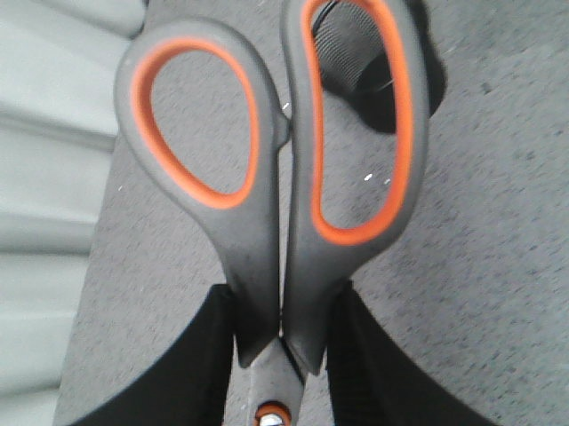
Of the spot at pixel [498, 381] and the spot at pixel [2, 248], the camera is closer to the spot at pixel [498, 381].
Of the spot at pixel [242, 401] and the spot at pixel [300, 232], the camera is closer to the spot at pixel [300, 232].
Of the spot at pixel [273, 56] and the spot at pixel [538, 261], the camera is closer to the spot at pixel [538, 261].
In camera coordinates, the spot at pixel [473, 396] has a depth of 32 centimeters.
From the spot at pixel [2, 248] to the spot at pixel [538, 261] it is 51 centimeters.
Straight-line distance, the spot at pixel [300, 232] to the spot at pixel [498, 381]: 28 centimeters.
